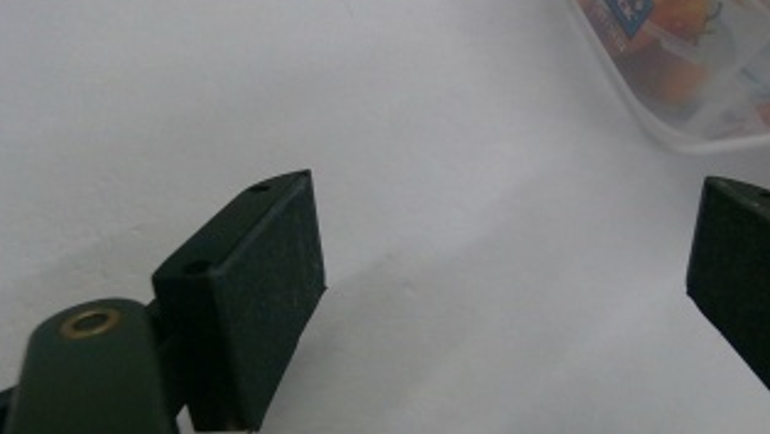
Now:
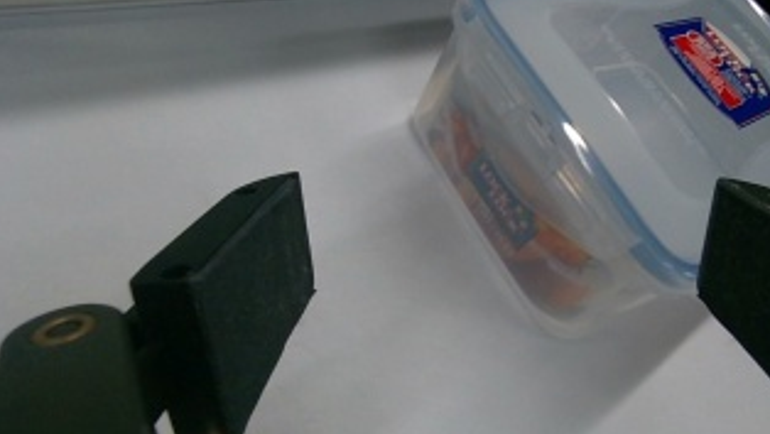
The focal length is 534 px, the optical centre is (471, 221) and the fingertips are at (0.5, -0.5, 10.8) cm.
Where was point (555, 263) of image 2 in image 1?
[668, 40]
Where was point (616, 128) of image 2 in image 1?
out of view
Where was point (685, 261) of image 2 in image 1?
out of view
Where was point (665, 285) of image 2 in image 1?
out of view
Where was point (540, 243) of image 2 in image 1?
[655, 21]
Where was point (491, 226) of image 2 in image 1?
[605, 23]
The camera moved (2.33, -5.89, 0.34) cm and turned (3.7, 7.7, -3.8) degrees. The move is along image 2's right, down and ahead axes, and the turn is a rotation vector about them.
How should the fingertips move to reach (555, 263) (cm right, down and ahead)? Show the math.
Match in image 1: (668, 40)
Lens distortion: small
Without the rotation = (668, 40) rotated by (-3.7, -7.7, 3.8) degrees = (597, 94)
Parallax in y = 94 - 263 = -169 px
Pixels from centre = 94 - 221 = -127 px
Depth = (focal length * move down - pixels from centre * move ahead) / parallax = (534 * (-5.89) - (-127) * 0.34) / (-169) = (-3145.26 - (-43.18)) / (-169) = -3102.08 / (-169) = 18.4 cm
Right of the camera = (x - centre x) * depth / focal length = (555 - 471) * 18.4 / 534 = 2.9 cm
Down from the camera = (y - centre y) * depth / focal length = (263 - 221) * 18.4 / 534 = 1.4 cm
From the fingertips = (right, down, depth) - fingertips = (2.9, 1.4, 18.4) - (0.5, -0.5, 10.8) = (2.4, 1.9, 7.6) cm
Is that point where the fingertips would close? no
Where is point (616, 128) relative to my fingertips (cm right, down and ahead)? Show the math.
Match in image 1: out of view, so can't triangulate
Estimated depth: about 16.3 cm
Right of the camera = (x - centre x) * depth / focal length = (616 - 471) * 16.3 / 534 = 4.4 cm
Down from the camera = (y - centre y) * depth / focal length = (128 - 221) * 16.3 / 534 = -2.8 cm
From the fingertips = (right, down, depth) - fingertips = (4.4, -2.8, 16.3) - (0.5, -0.5, 10.8) = (3.9, -2.3, 5.5) cm
Is that point where the fingertips would close? no
